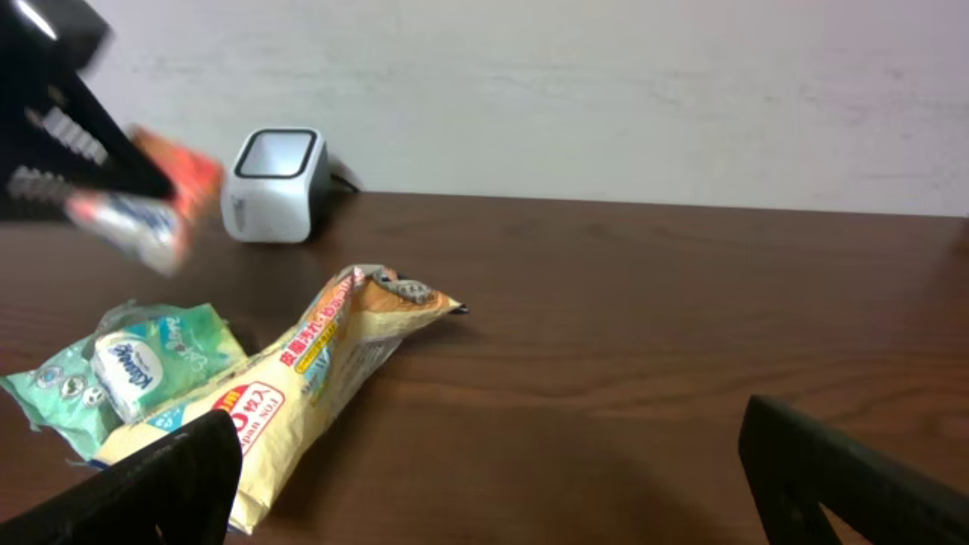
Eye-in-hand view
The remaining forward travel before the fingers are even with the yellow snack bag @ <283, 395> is 5 inches.
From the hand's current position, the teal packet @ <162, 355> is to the left.
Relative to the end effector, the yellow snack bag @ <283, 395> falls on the left.
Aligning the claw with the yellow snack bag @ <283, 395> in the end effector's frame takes 4 inches to the left and 3 inches down.
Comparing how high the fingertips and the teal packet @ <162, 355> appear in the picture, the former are lower.
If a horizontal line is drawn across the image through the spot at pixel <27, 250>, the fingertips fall below it.
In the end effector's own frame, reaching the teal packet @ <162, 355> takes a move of 7 inches to the left, 4 inches down and 7 inches forward.
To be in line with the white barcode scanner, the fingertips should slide 8 inches to the left.
